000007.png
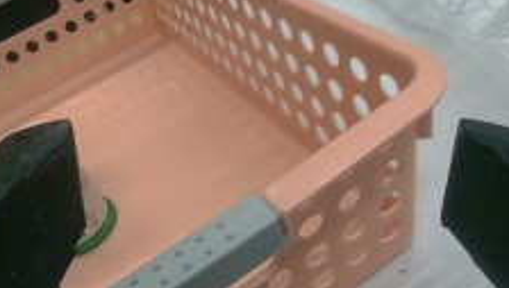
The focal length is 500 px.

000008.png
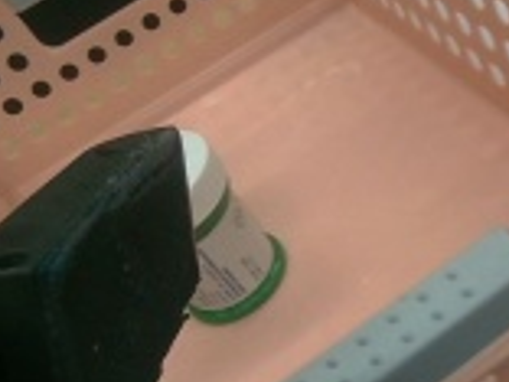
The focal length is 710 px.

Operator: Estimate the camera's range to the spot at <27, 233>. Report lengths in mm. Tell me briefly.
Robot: It's roughly 85mm from the lens.
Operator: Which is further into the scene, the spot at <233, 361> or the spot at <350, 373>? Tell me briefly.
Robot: The spot at <233, 361> lies farther out.
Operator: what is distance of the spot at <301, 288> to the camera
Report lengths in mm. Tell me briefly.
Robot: The depth is 245mm.
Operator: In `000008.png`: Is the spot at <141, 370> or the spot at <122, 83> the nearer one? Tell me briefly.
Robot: Looks like the spot at <141, 370>.
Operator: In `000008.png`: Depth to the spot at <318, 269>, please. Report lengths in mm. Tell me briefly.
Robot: Depth: 247mm.
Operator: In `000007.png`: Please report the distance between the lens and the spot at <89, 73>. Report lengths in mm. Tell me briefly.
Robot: 363mm or so.
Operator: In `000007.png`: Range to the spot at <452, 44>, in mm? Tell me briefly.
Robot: I'd estimate 285mm.
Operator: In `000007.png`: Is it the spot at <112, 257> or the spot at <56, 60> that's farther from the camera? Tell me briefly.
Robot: That would be the spot at <56, 60>.
